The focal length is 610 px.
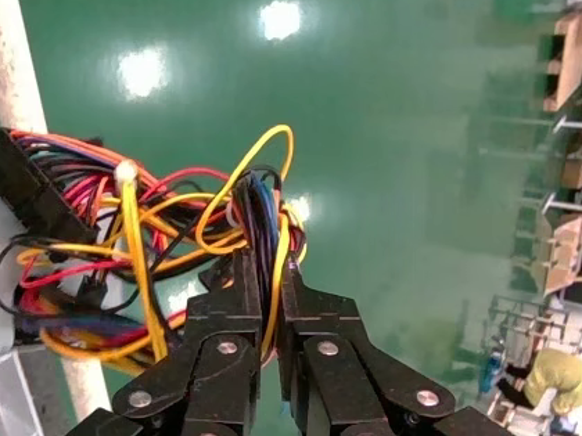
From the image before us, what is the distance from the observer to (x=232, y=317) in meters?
0.13

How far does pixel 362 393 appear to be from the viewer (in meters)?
0.10

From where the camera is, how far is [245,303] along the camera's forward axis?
0.449 feet

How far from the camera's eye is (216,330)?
12.4 centimetres

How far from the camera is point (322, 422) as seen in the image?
0.10 metres

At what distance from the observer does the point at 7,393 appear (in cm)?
42.1

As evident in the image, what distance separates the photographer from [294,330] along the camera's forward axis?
0.12 metres

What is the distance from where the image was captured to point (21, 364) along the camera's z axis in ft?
1.39
